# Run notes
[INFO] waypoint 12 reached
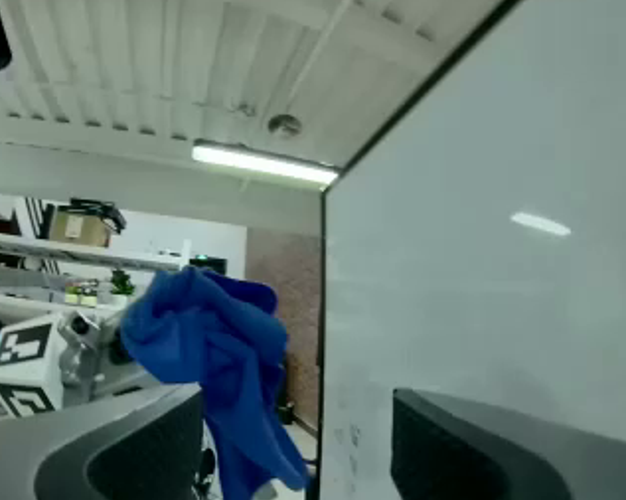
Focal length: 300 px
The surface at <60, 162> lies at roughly 2.24 m from the camera.
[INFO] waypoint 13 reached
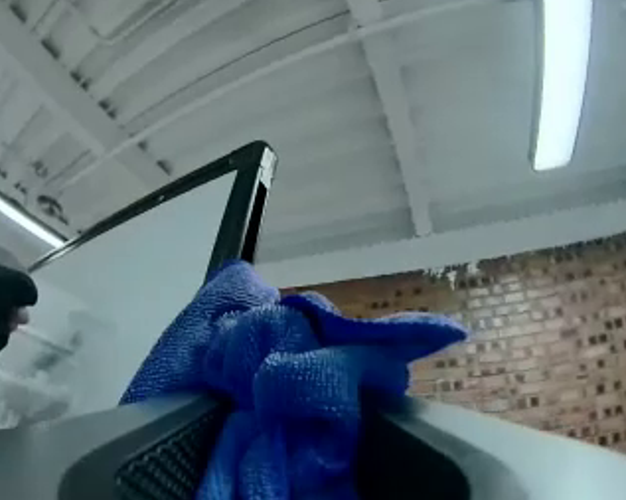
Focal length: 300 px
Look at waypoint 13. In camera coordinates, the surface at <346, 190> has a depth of 1.88 m.
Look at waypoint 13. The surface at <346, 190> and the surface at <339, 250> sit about 0.40 m from each other.
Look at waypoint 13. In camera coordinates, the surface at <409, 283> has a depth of 1.71 m.
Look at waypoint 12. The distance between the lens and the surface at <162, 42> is 1.40 m.
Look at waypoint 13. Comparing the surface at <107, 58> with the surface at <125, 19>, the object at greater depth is the surface at <107, 58>.
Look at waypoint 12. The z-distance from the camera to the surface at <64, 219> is 1.69 m.
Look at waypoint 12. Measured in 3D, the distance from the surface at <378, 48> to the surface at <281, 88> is 0.65 m.
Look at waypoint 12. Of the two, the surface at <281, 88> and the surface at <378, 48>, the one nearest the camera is the surface at <378, 48>.
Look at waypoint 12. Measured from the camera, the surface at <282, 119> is 2.01 m away.
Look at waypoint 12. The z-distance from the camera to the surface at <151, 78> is 1.64 m.
